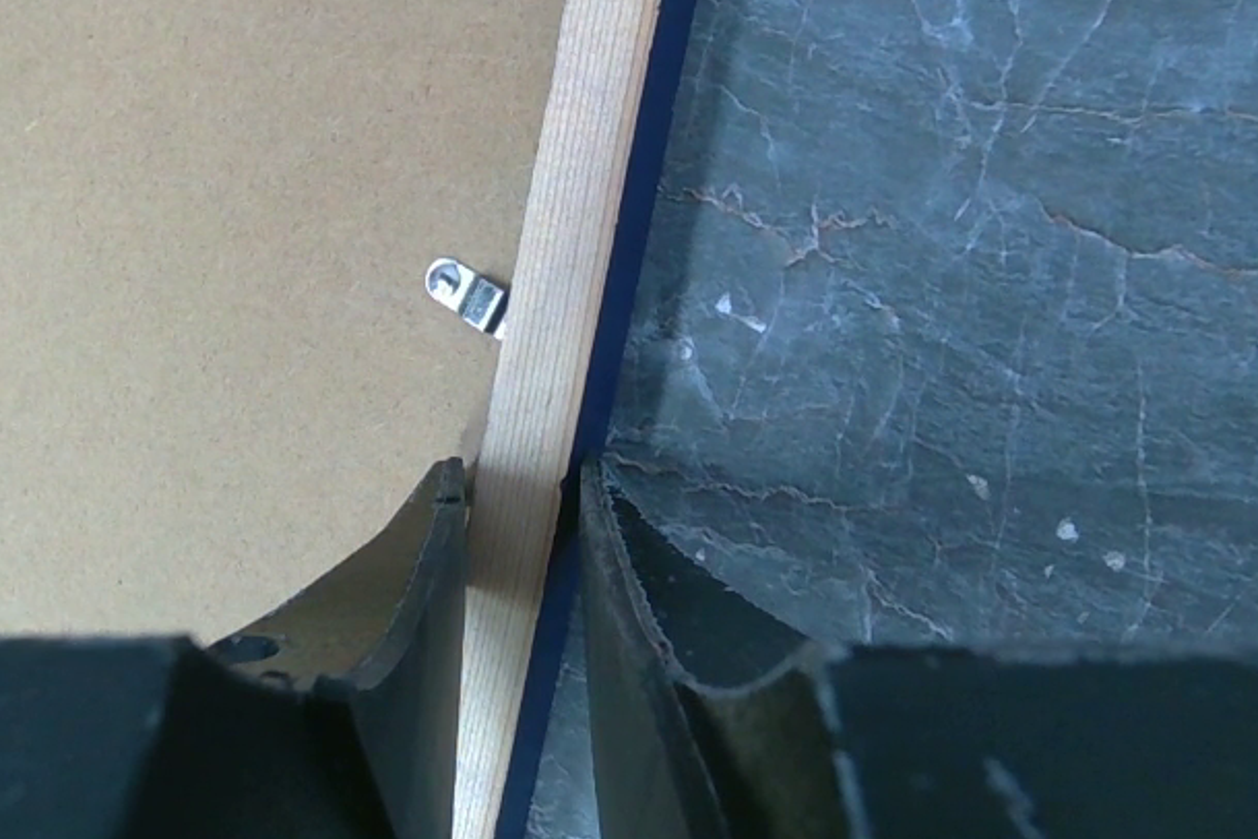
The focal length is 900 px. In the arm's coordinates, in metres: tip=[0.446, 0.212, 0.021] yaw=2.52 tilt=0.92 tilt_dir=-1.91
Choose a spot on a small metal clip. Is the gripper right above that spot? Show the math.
Small metal clip: at (461, 288)
Going straight down, the gripper lands at: (541, 472)
Gap right in the image ≈ -0.012 m
Gap up in the image ≈ 0.032 m
Image right, in the arm's axes = (cos(yaw), sin(yaw)) = (cos(2.52), sin(2.52)) = (-0.813, 0.582)
Image up, in the arm's axes = (-sin(yaw), cos(yaw)) = (-0.582, -0.813)
Move = gap right × image right + gap up × image up = -0.012 × (-0.813, 0.582) + 0.032 × (-0.582, -0.813) = (-0.009, -0.033) m
Target = tip + move = (0.446, 0.212) + (-0.009, -0.033) = (0.437, 0.179) m
Length of the move = √((-0.009)² + (-0.033)²) = 0.034 m
Lined up (within 0.02 m)? 0.034 ≥ 0.02, so no
